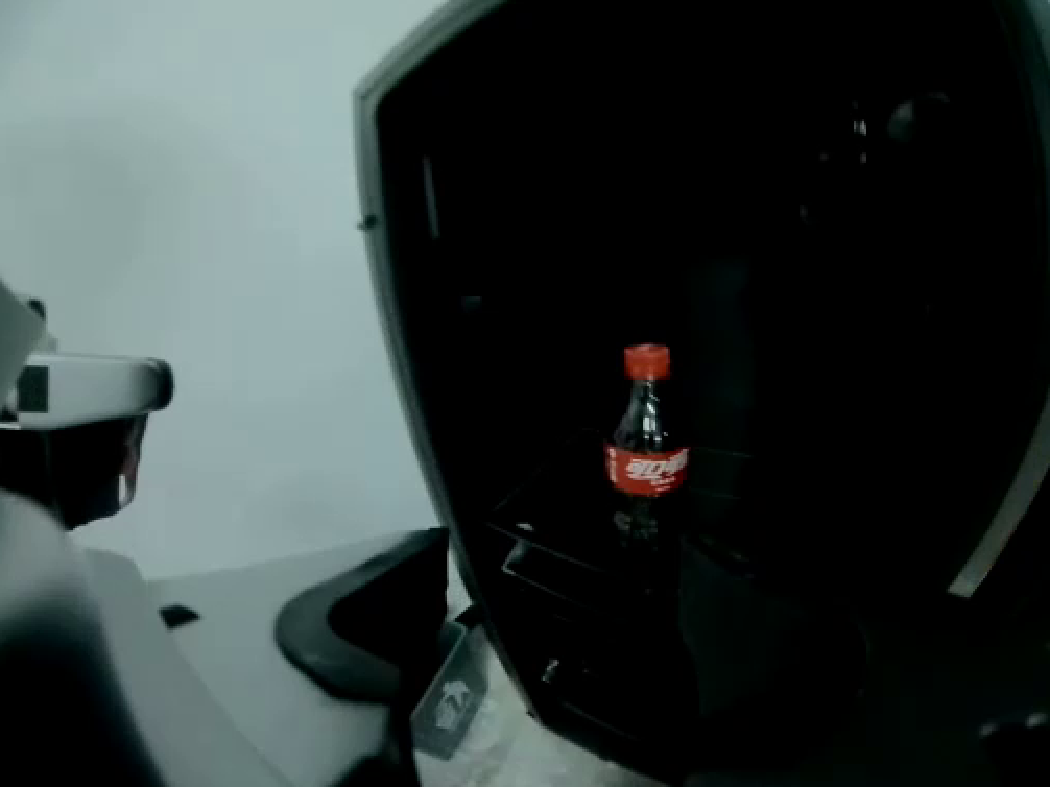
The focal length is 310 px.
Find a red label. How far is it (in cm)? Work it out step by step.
Location: (637, 472)
Edge pixels: (607, 470), (685, 472)
Apparent size = √((685 - 607)² + (472 - 470)²) = 78 px
True size ≈ 5.3 cm
Depth = focal length · true size / apparent size = 310 · 5.3 / 78 = 21.1 cm
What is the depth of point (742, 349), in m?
0.37
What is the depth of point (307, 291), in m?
0.41
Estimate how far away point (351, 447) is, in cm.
49.2
